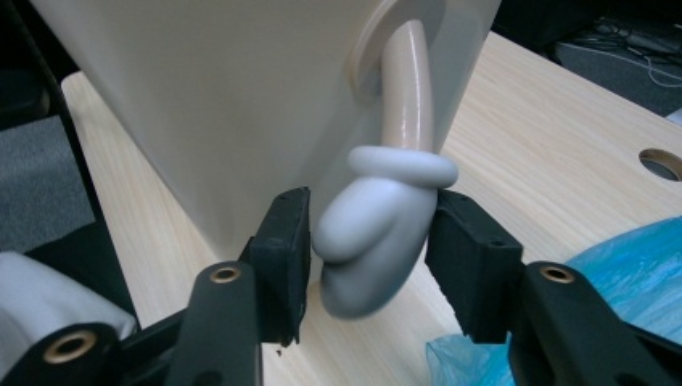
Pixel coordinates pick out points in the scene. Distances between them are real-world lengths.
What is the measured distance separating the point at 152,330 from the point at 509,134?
42.3 centimetres

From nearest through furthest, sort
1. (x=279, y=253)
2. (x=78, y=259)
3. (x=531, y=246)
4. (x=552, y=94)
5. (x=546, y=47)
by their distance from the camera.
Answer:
(x=279, y=253) → (x=531, y=246) → (x=78, y=259) → (x=552, y=94) → (x=546, y=47)

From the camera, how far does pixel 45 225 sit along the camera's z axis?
105.6 centimetres

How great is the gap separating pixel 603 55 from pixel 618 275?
1967 mm

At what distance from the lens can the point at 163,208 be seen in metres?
0.332

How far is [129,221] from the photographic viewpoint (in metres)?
0.322

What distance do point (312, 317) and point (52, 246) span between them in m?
0.342

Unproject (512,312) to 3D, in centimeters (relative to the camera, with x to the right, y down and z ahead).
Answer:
(3.7, 2.6, 7.4)

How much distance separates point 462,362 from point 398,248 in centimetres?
19.8

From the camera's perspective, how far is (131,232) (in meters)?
0.314

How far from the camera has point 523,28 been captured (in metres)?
1.589

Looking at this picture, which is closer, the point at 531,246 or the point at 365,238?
the point at 365,238

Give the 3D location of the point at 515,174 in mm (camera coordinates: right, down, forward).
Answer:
(184, -19, 365)

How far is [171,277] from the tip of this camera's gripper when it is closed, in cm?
23.7

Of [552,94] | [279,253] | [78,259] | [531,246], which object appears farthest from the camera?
[552,94]

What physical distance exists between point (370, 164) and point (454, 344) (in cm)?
20.4

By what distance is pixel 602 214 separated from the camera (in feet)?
1.094

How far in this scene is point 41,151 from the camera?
1.247 meters

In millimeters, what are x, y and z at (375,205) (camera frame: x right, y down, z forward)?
(8, 3, 80)

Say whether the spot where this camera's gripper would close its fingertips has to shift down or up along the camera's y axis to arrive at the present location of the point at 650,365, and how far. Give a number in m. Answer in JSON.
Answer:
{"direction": "down", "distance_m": 0.017}

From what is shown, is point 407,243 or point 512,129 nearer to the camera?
point 407,243

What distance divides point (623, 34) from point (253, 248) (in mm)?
2499

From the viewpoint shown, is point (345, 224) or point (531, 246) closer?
point (345, 224)

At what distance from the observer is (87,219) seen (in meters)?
1.073

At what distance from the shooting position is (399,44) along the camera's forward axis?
0.084m

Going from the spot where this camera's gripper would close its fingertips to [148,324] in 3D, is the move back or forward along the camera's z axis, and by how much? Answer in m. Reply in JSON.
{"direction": "forward", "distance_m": 0.149}

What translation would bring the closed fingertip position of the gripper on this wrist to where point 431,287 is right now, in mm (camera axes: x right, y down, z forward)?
(66, 71, 173)
